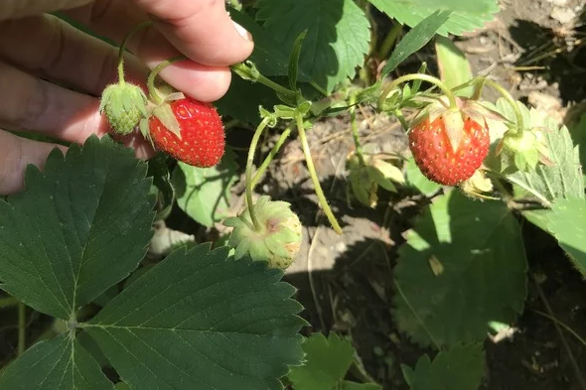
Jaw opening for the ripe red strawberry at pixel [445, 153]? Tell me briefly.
Around 2.4 cm across.
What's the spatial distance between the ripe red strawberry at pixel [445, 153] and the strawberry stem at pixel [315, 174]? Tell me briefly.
Around 4.2 cm.
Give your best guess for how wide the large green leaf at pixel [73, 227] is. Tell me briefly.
roughly 5.8 cm
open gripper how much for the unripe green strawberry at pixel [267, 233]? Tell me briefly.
2.4 cm wide.
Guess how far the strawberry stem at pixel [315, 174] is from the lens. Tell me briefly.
About 30.6 cm.
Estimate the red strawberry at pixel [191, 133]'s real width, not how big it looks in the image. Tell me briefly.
I'd estimate 2.0 cm.
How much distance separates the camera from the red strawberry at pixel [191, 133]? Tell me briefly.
Roughly 30.3 cm.
